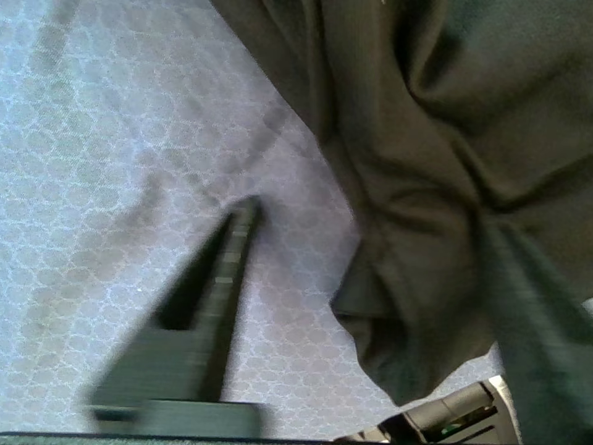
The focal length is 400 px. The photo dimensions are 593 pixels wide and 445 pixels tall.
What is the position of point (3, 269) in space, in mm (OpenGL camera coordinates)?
(-91, -15, -132)

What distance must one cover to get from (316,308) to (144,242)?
0.190 ft

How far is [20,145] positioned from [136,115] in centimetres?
3.5

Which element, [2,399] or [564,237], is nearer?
[564,237]

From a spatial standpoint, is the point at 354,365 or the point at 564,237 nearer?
the point at 564,237

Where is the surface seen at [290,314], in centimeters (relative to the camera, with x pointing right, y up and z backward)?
(-0.2, -3.1, -13.5)

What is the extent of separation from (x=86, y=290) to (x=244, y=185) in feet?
0.202

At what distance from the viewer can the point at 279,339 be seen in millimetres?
138

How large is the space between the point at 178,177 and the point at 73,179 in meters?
0.030

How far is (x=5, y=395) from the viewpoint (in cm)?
15.1

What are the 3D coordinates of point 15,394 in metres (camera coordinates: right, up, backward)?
(-0.100, -0.061, -0.150)

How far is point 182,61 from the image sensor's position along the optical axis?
110 mm

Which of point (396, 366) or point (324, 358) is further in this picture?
point (324, 358)

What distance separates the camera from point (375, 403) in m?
0.150

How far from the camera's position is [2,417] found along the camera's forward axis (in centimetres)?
15.6

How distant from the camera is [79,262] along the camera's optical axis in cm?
12.9

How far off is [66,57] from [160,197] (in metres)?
0.043

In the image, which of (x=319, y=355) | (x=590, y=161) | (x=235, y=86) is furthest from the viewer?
(x=319, y=355)

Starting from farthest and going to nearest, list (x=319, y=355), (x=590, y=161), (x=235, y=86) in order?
1. (x=319, y=355)
2. (x=235, y=86)
3. (x=590, y=161)

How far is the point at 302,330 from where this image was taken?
13.8 centimetres

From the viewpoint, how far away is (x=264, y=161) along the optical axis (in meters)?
0.119

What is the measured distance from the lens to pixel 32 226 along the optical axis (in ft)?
0.413

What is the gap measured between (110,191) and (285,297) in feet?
0.201
